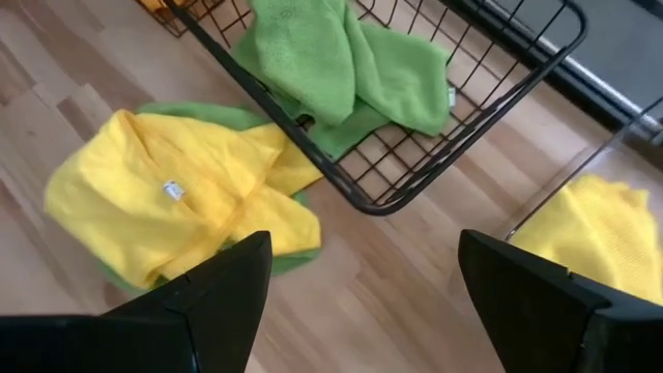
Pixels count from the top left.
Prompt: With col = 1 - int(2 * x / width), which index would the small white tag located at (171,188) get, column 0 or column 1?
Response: column 1

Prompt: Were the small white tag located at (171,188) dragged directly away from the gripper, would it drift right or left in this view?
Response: left

